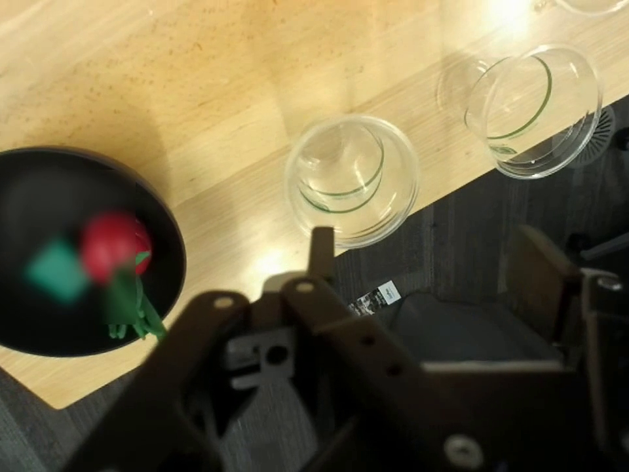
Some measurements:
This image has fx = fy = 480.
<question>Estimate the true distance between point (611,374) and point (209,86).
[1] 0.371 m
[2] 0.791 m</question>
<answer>1</answer>
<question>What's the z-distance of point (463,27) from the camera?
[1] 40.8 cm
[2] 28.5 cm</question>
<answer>1</answer>
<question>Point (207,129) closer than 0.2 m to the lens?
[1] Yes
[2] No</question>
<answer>2</answer>
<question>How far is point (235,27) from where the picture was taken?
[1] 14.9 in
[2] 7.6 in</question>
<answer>1</answer>
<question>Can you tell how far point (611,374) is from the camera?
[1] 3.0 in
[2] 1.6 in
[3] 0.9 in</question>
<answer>1</answer>
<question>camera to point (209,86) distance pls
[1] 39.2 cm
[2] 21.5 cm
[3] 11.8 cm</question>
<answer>1</answer>
